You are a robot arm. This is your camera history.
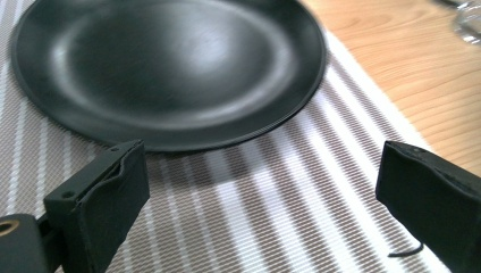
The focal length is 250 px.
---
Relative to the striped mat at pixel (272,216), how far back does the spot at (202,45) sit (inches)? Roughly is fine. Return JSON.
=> {"answer_in": 3}
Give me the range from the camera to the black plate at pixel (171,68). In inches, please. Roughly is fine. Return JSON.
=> {"answer_in": 7}
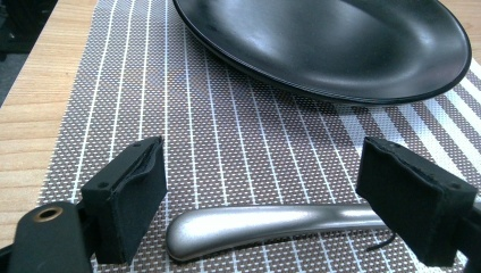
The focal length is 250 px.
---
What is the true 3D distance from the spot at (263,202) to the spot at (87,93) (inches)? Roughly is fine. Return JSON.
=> {"answer_in": 4}
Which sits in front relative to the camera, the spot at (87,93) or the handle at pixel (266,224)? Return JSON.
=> {"answer": "handle at pixel (266,224)"}
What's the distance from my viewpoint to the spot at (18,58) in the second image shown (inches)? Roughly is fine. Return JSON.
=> {"answer_in": 41}
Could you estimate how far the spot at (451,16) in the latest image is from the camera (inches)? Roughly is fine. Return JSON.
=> {"answer_in": 7}
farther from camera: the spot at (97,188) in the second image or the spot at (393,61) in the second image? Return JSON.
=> {"answer": "spot at (393,61) in the second image"}
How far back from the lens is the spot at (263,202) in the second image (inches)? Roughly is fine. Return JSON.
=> {"answer_in": 4}
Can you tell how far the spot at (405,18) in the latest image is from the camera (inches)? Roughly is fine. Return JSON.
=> {"answer_in": 8}
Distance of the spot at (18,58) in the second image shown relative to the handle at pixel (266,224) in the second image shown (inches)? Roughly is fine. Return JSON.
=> {"answer_in": 55}
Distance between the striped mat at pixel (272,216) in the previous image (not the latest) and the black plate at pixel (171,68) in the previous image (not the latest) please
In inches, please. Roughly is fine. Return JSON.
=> {"answer_in": 5}
